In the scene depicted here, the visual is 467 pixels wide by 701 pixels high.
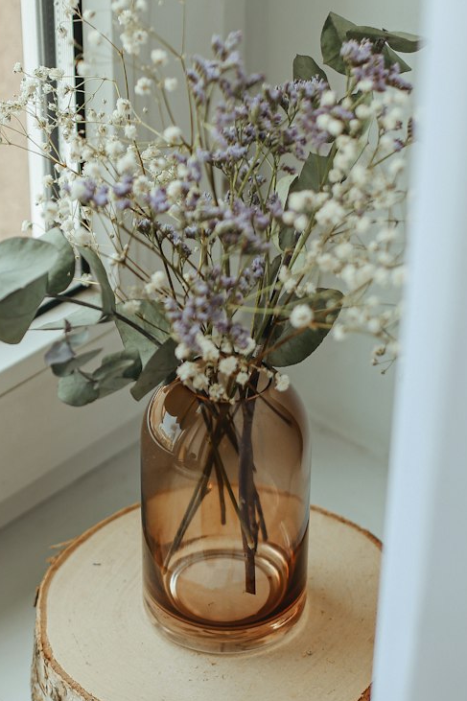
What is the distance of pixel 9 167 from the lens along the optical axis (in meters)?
1.12

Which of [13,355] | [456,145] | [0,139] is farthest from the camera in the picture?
[13,355]

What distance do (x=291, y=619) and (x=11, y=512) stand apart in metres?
0.31

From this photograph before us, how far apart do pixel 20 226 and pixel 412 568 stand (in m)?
0.63

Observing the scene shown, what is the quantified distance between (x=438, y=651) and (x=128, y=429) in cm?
63

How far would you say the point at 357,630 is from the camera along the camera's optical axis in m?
0.94

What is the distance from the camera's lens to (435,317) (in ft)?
1.73

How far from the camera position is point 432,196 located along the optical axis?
1.69 feet

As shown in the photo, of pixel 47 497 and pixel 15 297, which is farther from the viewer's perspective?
pixel 47 497

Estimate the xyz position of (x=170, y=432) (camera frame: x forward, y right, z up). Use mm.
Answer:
(869, -41, -54)

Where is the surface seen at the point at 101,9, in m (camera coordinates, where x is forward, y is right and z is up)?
(1.03, -0.10, 0.26)

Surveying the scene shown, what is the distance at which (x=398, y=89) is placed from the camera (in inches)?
31.1

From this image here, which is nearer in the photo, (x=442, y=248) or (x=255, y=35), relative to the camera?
(x=442, y=248)

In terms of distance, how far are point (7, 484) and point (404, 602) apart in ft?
1.86

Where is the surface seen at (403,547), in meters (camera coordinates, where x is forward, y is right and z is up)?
(0.59, 0.07, -0.09)

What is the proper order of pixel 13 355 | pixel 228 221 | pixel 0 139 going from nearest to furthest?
pixel 228 221 < pixel 0 139 < pixel 13 355

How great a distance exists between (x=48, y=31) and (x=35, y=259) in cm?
35

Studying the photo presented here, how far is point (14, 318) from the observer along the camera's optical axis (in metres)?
0.75

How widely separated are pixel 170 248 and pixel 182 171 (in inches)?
11.8

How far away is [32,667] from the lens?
0.95 metres

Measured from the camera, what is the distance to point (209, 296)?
748mm

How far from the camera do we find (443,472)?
22.3 inches

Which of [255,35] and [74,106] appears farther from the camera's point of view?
[255,35]
